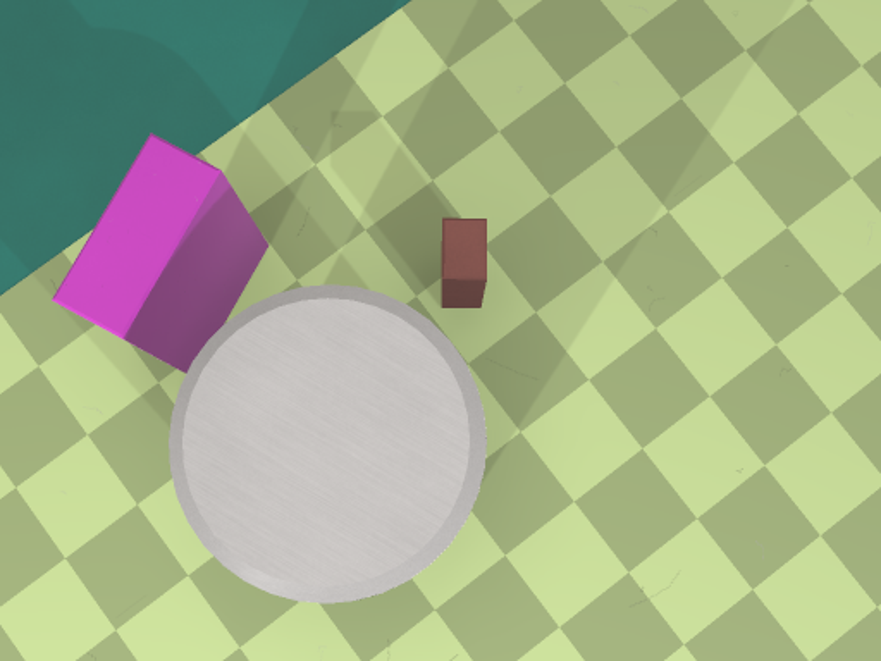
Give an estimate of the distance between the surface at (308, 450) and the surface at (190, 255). about 0.074m
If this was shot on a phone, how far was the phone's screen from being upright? about 81°
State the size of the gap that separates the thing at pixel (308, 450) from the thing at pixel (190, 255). about 0.022m
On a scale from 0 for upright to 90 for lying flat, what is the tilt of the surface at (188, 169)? about 90°
